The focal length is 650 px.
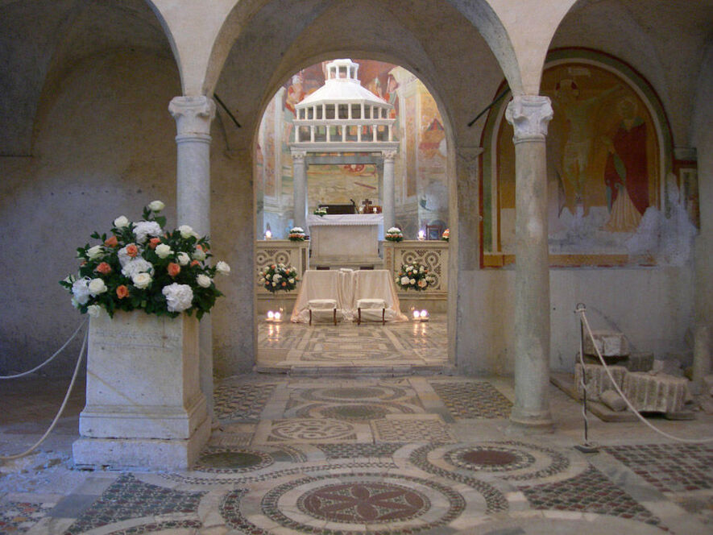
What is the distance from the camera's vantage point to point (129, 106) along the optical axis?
939cm

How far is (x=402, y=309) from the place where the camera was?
17812 mm

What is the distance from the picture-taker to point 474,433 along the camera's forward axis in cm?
632

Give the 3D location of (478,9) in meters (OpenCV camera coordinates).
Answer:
(1.21, -2.56, 6.46)

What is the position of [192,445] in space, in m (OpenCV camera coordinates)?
(-1.35, 1.46, 5.34)

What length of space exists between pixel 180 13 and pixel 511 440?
5036 millimetres

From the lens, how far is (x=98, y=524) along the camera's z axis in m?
4.07

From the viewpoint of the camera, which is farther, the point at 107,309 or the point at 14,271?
the point at 14,271

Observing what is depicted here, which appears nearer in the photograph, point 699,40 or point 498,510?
point 498,510

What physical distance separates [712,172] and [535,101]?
163 inches

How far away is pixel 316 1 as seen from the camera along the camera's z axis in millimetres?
8414

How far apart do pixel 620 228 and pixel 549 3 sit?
13.8ft

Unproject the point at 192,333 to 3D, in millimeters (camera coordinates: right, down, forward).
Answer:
(-1435, 580, 5688)

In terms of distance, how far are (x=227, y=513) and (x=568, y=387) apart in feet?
16.8

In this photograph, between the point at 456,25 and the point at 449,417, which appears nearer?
the point at 449,417

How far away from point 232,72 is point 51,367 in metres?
4.93

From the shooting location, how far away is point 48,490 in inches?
186

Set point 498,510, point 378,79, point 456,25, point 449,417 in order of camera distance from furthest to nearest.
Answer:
point 378,79
point 456,25
point 449,417
point 498,510

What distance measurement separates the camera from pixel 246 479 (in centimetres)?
498

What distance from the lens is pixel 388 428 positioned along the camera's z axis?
257 inches

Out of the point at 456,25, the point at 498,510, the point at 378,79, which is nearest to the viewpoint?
the point at 498,510

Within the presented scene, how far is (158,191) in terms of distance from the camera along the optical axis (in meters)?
9.40

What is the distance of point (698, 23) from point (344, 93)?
1822 cm
